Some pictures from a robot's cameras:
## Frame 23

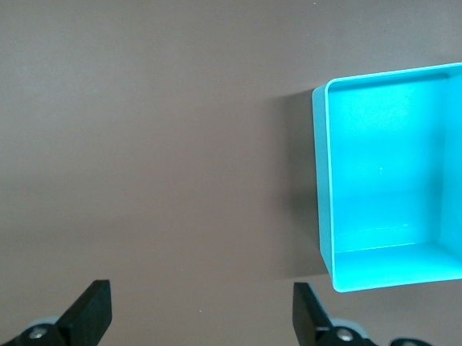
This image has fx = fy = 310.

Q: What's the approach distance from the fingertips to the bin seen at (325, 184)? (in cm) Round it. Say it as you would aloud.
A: thirty centimetres
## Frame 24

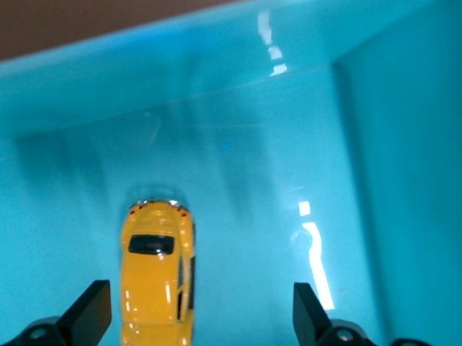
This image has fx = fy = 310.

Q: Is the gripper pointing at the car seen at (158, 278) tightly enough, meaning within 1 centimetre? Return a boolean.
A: false
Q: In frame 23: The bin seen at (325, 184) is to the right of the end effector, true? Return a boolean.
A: true
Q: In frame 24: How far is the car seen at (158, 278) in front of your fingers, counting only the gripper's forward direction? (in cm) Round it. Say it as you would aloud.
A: two centimetres
